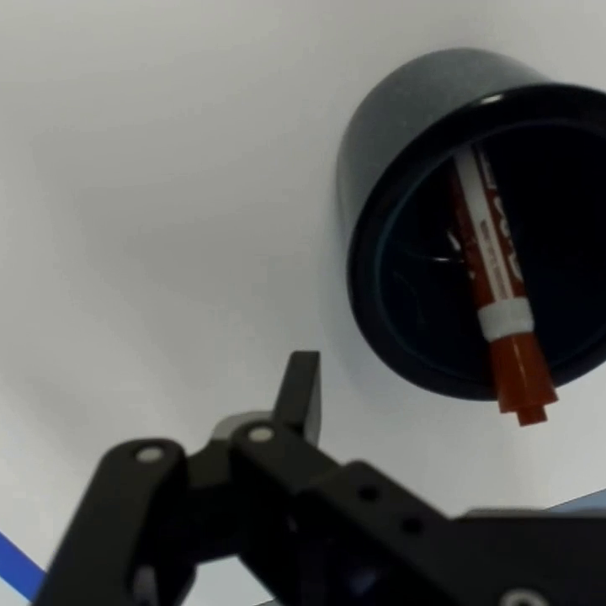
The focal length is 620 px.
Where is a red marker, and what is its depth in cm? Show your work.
Location: (497, 252)
Opposite edges: (473, 294), (523, 279)
Apparent size = sqrt((523 - 473)**2 + (294 - 279)**2) = 52 px
Physical size ~ 1.6 cm
Distance from the camera = focal length * physical size / apparent size = 620 * 1.6 / 52 = 19.1 cm
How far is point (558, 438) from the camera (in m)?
0.349
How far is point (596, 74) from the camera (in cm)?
24.5
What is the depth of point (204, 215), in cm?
25.8
